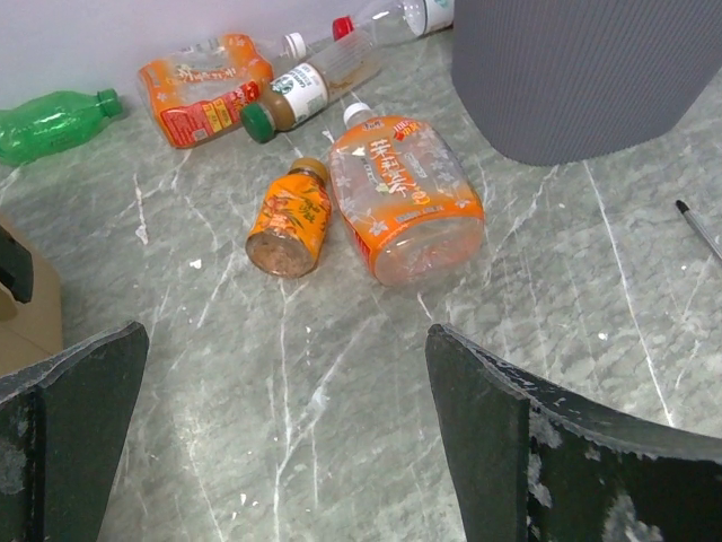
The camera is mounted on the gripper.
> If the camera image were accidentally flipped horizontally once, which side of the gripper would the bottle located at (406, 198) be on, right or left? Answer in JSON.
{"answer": "left"}
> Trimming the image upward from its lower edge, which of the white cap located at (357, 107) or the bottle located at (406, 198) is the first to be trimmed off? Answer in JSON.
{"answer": "the bottle"}
